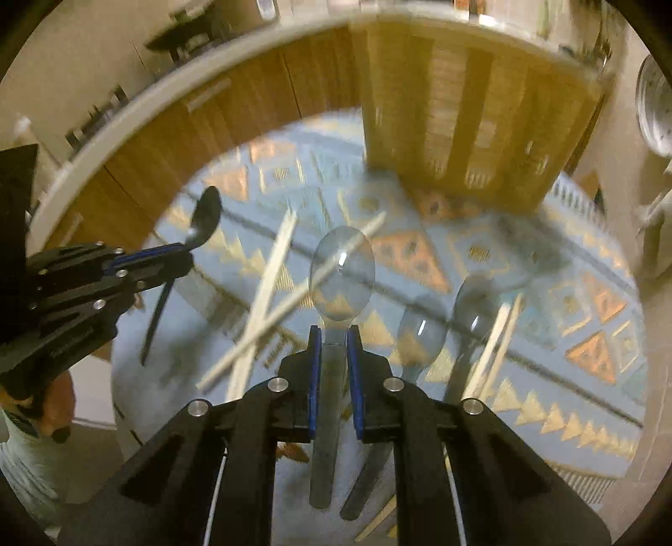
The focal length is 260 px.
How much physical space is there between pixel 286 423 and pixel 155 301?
220 mm

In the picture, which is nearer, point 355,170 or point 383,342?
point 383,342

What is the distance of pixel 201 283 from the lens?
21.1 cm

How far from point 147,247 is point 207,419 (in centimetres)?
27.2

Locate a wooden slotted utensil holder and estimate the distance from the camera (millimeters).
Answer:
(475, 118), 145 millimeters

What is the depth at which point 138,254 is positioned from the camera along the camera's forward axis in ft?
0.400

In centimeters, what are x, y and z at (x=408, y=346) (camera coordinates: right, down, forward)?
(5.0, 4.9, 16.6)

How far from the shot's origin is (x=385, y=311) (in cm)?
17.9

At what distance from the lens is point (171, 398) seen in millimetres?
167

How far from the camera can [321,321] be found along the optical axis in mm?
182

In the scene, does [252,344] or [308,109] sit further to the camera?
[308,109]

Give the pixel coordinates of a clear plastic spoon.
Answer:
[342,273]

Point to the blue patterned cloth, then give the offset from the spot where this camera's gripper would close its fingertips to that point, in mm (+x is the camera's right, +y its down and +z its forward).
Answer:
(546, 336), offset (166, 13, 20)

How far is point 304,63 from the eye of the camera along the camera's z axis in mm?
664

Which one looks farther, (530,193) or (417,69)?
(530,193)

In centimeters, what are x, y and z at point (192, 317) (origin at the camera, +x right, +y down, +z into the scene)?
(-12.5, 3.8, 19.8)

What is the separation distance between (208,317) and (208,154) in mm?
569

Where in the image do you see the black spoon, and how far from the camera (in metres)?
(207, 214), 0.149 metres

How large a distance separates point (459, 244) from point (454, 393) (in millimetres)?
117

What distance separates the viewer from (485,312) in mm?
167

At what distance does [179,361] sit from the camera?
0.593 ft
